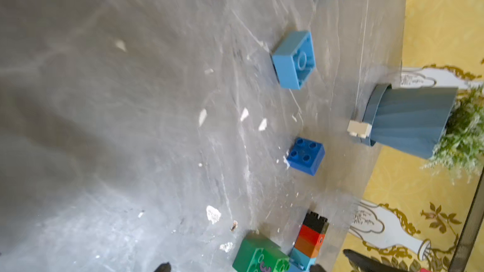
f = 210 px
- How wide should I open the fingers to get around the dark blue square lego brick @ (306, 154)?
- 3.6cm
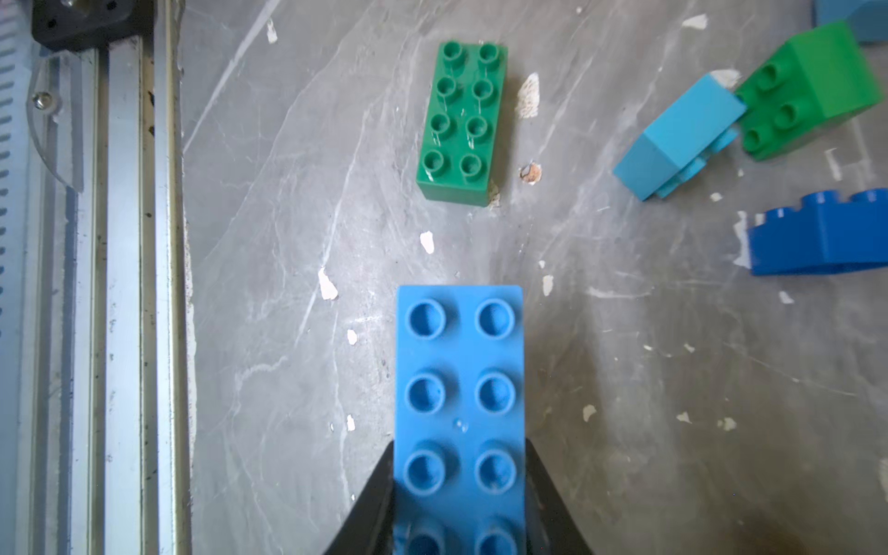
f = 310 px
- How wide should I open the fingers to get around the small green brick @ (470, 68)?
- 3.1cm
